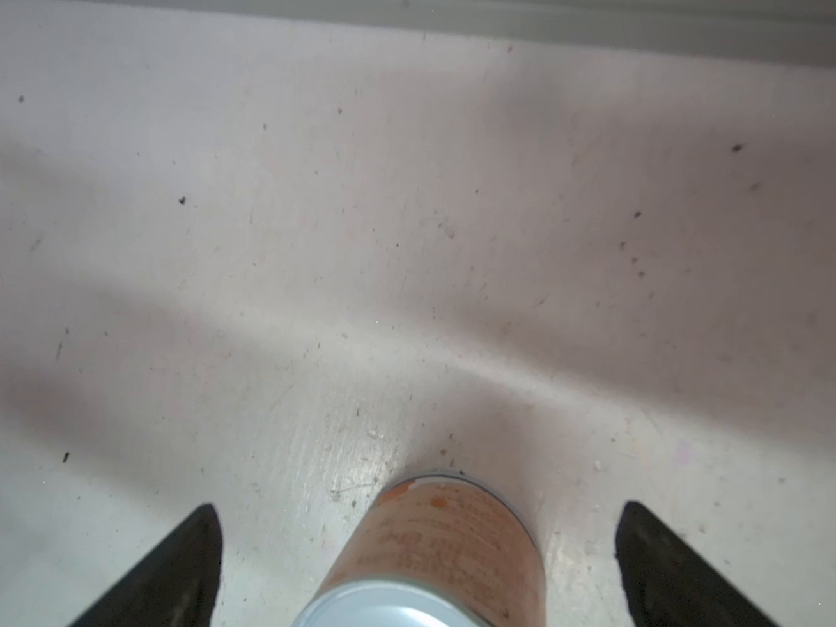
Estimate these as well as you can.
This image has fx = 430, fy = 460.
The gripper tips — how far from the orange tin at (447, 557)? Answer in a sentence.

The straight-line distance between the gripper tips and the orange tin at (447, 557) is 3.8 cm.

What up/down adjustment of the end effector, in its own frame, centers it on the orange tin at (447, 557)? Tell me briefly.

Move 3.3 cm down.

